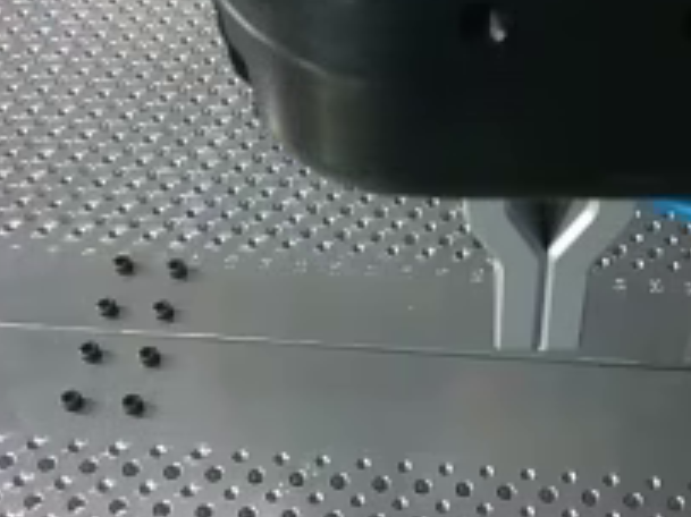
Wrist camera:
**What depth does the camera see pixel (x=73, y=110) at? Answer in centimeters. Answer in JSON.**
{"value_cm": 68.6}

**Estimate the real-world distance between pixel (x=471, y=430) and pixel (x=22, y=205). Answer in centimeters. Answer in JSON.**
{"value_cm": 30.2}

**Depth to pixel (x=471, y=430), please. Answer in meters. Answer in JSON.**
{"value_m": 0.507}

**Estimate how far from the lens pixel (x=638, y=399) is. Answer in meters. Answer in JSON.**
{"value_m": 0.512}

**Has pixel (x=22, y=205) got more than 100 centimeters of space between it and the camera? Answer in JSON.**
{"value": false}

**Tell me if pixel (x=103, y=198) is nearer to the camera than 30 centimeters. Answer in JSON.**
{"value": false}

